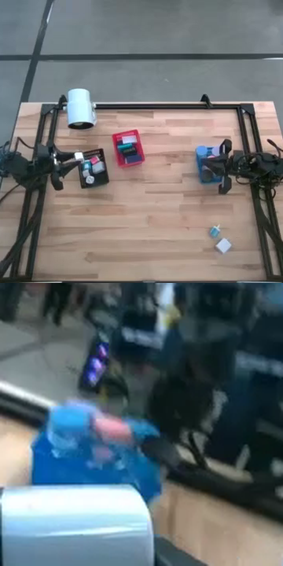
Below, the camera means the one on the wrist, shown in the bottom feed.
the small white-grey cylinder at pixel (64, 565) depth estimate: 8.7 cm.
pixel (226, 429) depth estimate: 110.9 cm.
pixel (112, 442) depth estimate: 58.3 cm.
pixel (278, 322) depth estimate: 131.8 cm.
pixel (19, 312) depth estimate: 510.5 cm.
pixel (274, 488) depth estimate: 80.3 cm.
